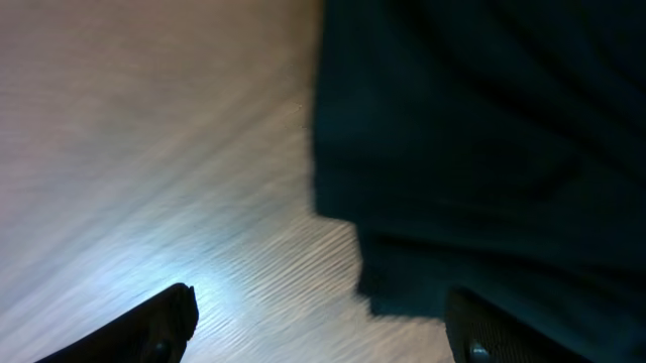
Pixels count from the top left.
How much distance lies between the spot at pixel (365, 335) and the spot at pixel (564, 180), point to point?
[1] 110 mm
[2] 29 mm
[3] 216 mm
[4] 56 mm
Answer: 1
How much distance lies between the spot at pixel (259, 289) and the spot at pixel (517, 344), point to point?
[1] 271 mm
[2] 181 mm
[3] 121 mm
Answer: 3
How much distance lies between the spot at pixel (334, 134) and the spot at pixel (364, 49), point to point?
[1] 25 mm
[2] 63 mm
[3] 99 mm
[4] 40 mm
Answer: 4
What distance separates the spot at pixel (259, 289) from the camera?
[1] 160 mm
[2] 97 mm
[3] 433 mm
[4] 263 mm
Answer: 1
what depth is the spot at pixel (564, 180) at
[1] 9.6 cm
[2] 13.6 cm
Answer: 2
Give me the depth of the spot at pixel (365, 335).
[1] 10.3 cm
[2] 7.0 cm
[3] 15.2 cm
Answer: 3
